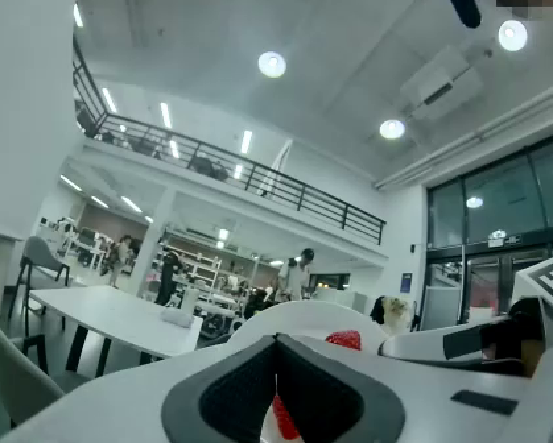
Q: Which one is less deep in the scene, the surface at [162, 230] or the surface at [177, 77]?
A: surface at [162, 230]
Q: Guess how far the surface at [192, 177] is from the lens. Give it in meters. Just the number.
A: 3.67
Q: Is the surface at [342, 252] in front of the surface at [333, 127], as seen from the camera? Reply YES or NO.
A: YES
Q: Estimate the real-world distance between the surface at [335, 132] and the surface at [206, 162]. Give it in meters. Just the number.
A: 3.69
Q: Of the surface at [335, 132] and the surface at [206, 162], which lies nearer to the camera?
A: surface at [206, 162]
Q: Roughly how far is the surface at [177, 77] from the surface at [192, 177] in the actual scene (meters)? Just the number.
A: 3.00
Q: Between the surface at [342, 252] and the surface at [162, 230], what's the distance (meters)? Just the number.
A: 3.96
